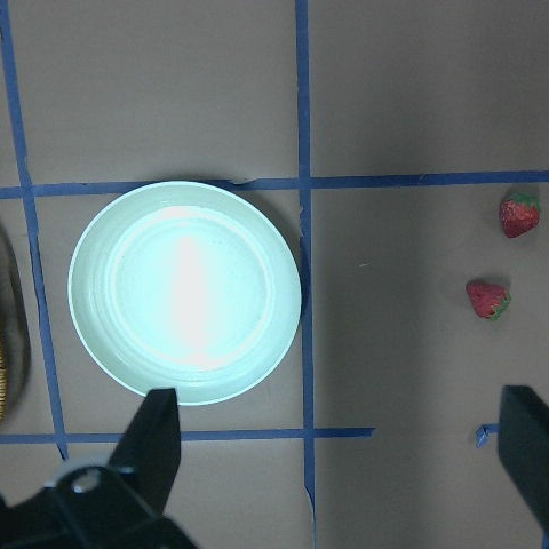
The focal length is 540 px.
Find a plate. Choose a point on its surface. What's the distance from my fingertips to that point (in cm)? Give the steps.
Where the fingertips would meet: pixel (338, 402), depth ≈ 15.9 cm
Plate: pixel (184, 286), depth ≈ 46.9 cm
Forward = object depth - fingertip depth = 46.9 - 15.9 = 31.0 cm
Right of the fingertips ≈ -11.2 cm
Down from the fingertips ≈ -2.7 cm
Distance = √(forward² + right² + down²) = √(31.0² + (-11.2)² + (-2.7)²) = 33.1 cm
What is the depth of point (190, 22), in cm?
42.7
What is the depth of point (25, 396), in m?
0.50
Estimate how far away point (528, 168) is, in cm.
45.2
